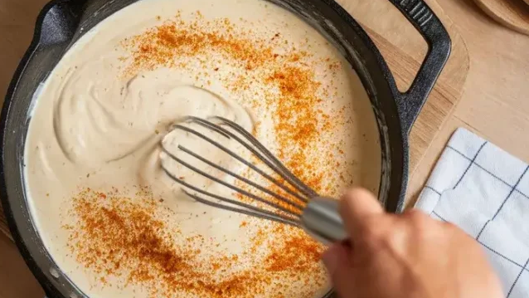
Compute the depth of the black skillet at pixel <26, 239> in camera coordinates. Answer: 67.9 cm, roughly.
